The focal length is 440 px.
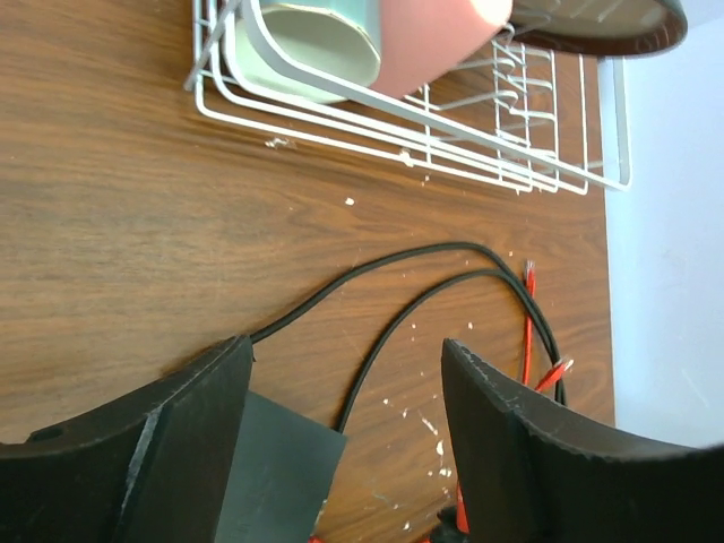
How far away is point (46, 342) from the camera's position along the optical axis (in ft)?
0.682

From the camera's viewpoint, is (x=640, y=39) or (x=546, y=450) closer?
(x=546, y=450)

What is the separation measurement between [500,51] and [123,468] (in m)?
0.518

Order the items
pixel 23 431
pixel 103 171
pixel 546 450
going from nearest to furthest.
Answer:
pixel 546 450
pixel 23 431
pixel 103 171

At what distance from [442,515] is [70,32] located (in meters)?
0.299

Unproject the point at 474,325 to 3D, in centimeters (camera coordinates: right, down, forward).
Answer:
(10.4, 5.0, 43.8)

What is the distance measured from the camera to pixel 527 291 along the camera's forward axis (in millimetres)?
506

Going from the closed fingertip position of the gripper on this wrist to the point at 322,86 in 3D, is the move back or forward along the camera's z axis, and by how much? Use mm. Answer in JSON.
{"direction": "forward", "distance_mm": 42}

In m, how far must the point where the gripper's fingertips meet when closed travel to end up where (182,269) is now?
0.146

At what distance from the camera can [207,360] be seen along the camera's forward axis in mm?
117

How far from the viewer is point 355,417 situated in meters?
0.331

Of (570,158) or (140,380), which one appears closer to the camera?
(140,380)

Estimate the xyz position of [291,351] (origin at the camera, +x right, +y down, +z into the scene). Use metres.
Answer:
(-0.053, 0.051, 0.297)

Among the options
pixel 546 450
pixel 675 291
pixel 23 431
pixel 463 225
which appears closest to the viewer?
pixel 546 450

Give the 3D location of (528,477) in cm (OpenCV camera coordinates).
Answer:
(2.6, 3.3, 7.1)

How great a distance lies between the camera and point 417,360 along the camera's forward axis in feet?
1.249

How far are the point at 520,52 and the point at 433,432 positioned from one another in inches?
17.17

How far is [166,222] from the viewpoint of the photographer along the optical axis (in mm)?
247

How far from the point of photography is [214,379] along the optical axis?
0.111 m

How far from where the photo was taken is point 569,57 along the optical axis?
0.625 metres

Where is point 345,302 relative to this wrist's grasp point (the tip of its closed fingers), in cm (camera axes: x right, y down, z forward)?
(-1.0, -0.4, 18.2)

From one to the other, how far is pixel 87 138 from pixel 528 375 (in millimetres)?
469

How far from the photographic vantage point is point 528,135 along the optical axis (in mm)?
531

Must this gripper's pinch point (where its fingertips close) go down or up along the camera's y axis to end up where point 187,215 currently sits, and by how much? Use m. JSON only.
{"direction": "up", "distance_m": 0.059}

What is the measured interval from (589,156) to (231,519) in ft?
2.188

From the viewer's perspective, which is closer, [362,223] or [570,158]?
[362,223]

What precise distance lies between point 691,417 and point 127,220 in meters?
0.777
